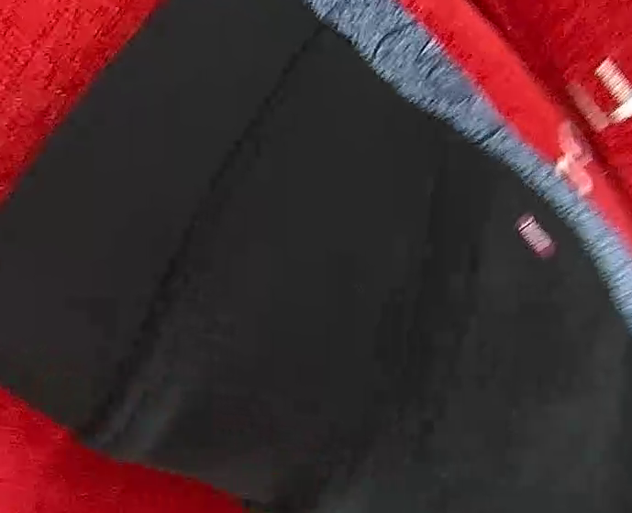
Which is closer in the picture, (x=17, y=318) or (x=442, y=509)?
(x=17, y=318)

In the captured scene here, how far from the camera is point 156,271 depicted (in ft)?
0.43

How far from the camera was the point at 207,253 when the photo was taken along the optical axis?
141 mm

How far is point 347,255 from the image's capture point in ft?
0.56

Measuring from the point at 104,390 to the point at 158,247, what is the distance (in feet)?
0.12

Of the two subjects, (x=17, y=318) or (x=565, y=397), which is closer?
(x=17, y=318)

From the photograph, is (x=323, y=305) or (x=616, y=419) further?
(x=616, y=419)

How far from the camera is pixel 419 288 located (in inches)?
7.25

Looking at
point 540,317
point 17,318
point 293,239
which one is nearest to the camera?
point 17,318

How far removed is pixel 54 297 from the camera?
0.380ft

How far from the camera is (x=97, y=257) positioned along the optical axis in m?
0.12

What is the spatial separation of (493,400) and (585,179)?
0.18 metres

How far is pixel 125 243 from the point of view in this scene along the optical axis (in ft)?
0.42

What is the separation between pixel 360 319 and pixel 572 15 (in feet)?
0.71

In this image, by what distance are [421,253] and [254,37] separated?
87 mm

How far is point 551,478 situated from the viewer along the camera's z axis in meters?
0.21

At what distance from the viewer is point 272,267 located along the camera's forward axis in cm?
15.2

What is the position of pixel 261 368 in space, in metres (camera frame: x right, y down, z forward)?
(-0.014, 0.029, 0.142)

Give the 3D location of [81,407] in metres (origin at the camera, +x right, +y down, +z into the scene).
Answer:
(-0.052, 0.033, 0.113)

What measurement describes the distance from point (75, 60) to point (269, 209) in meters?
0.07

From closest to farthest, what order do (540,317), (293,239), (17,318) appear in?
(17,318), (293,239), (540,317)

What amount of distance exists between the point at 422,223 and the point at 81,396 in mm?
125

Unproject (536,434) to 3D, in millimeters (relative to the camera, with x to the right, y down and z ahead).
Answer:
(92, 65, 208)
